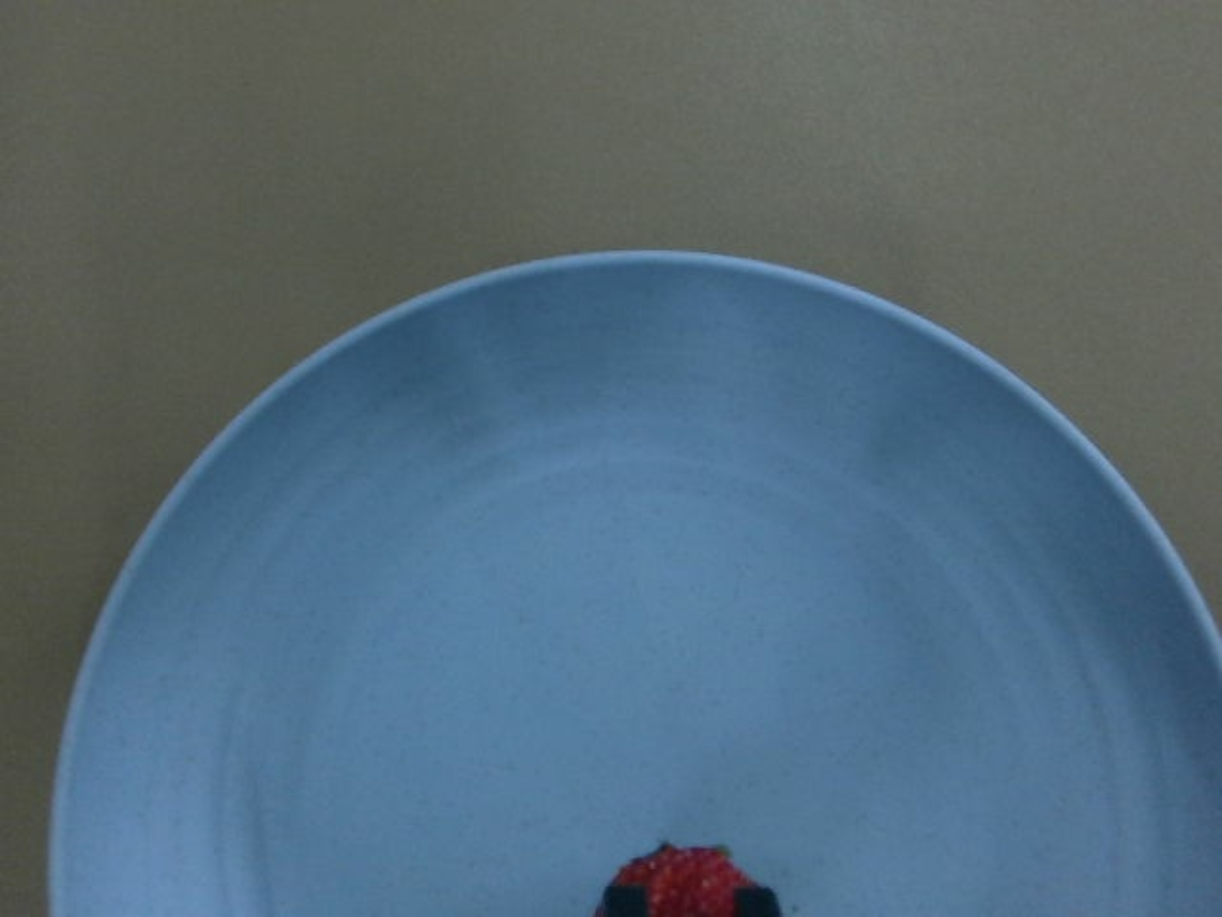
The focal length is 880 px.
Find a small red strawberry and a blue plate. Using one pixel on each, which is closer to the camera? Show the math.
Small red strawberry: pixel (682, 885), depth ≈ 15.7 cm
Blue plate: pixel (575, 575), depth ≈ 18.9 cm
Depths: 15.7 < 18.9
Closer to the camera: small red strawberry
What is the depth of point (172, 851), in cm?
18.0
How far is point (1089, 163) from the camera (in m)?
0.197
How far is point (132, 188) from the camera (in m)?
0.215
